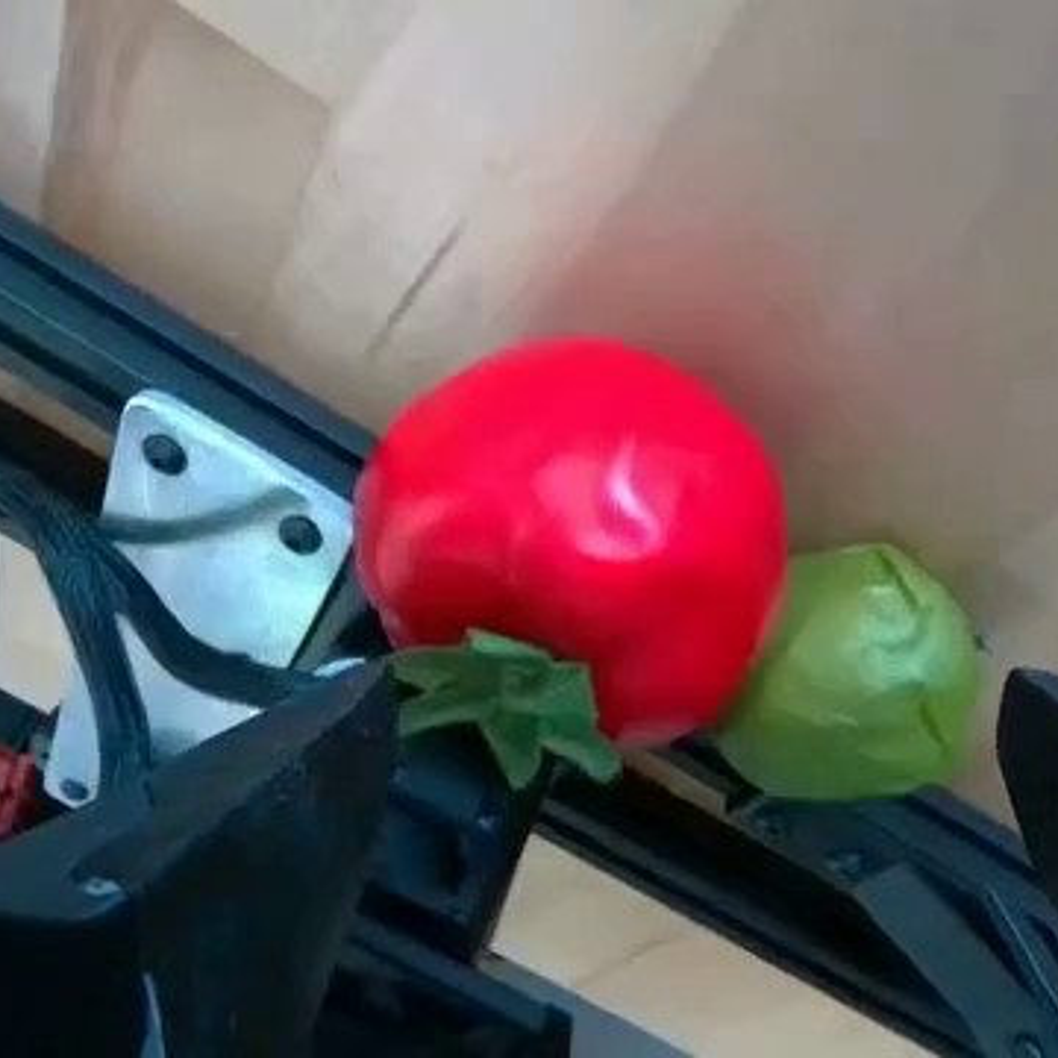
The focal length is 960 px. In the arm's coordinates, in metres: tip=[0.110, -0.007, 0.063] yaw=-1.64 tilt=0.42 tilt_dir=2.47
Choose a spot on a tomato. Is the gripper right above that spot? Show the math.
Tomato: at (571, 498)
Where the gripper would land: (723, 490)
Error right in the image ≈ -0.020 m
Error up in the image ≈ 0.002 m
Image right, in the arm's axes = (cos(yaw), sin(yaw)) = (cos(-1.64), sin(-1.64)) = (-0.069, -0.998)
Image up, in the arm's axes = (-sin(yaw), cos(yaw)) = (0.998, -0.069)
Move = error right · image right + error up · image up = -0.020 · (-0.069, -0.998) + 0.002 · (0.998, -0.069) = (0.003, 0.020) m
Target = tip + move = (0.110, -0.007) + (0.003, 0.020) = (0.113, 0.013) m
Length of the move = √(0.003² + 0.020²) = 0.02022 m
Lined up (within 0.02 m)? 0.02022 ≥ 0.02, so no
